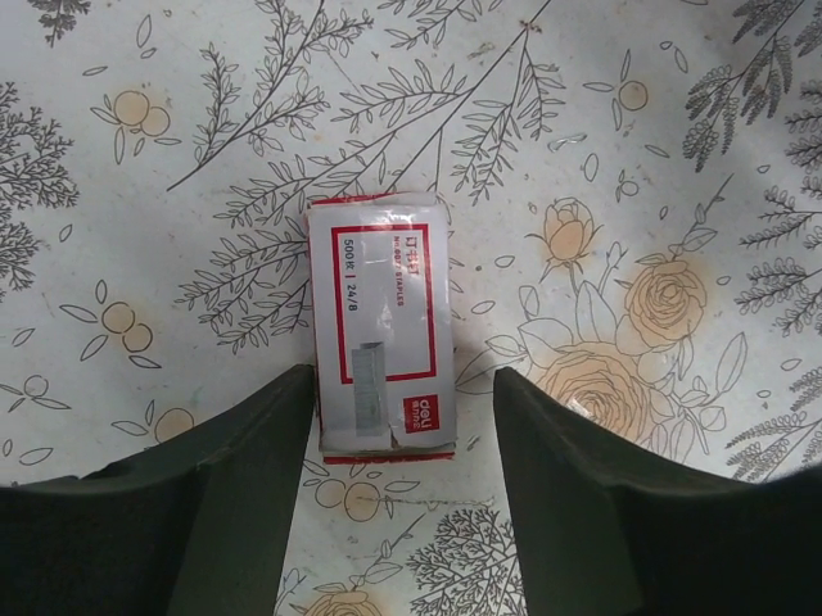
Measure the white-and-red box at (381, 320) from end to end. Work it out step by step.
True size ≈ 7.3 cm
Edge pixels: (376, 196), (388, 458)
Size in pixels = √((388 - 376)² + (458 - 196)²) = 262 px
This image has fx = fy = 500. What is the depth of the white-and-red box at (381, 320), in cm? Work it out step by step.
Distance = focal length · true size / size in pixels = 500 · 7.3 / 262 = 13.9 cm
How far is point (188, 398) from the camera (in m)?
0.149
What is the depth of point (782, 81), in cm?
15.6
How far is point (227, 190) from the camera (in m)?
0.146
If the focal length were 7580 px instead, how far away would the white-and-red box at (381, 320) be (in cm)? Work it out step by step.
Distance = focal length · true size / size in pixels = 7580 · 7.3 / 262 = 211.2 cm
